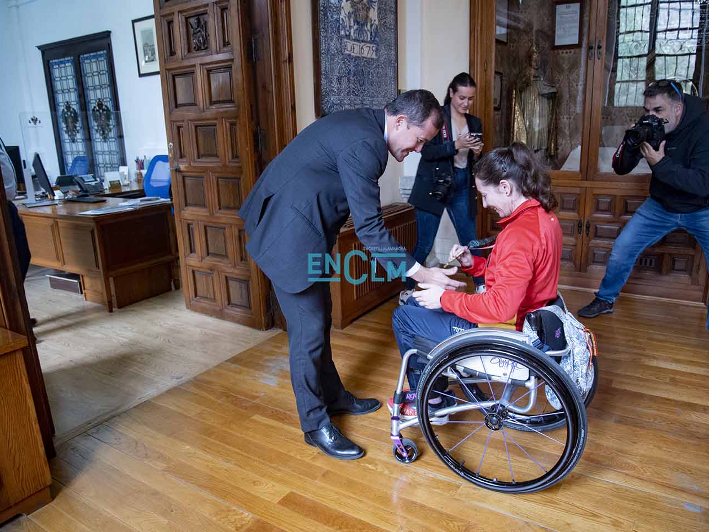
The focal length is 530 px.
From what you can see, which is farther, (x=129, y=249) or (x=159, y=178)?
(x=159, y=178)

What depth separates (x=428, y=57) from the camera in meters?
4.01

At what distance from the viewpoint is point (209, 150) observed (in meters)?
3.20

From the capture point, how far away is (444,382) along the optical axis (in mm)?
1902

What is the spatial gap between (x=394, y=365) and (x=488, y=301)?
47.0 inches

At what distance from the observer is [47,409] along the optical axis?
2.05 meters

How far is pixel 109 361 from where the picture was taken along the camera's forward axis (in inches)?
114

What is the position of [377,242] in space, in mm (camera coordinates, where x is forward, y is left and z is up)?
(1730, -74, 76)

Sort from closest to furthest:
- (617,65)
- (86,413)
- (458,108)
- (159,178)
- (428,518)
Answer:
1. (428,518)
2. (86,413)
3. (458,108)
4. (617,65)
5. (159,178)

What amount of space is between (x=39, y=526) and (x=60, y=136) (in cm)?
619

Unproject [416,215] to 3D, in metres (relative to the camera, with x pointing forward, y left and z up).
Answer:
(3.37, -0.39, 0.32)

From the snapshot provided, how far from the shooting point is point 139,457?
2.01 metres

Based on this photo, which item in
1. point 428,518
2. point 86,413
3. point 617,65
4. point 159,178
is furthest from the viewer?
point 159,178

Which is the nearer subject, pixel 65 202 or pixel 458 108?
pixel 458 108

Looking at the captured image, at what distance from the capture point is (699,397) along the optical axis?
2327 millimetres

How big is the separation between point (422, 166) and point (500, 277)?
1.67 metres

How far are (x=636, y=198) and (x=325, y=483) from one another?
9.52ft

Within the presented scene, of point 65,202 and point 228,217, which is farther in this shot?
point 65,202

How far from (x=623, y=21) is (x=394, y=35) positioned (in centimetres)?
155

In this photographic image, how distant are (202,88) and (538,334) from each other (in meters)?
2.40

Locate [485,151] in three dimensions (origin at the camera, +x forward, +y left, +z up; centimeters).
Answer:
(391, -97, 84)

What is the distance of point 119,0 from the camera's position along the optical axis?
563 centimetres

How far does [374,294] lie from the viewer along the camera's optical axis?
3.50 metres
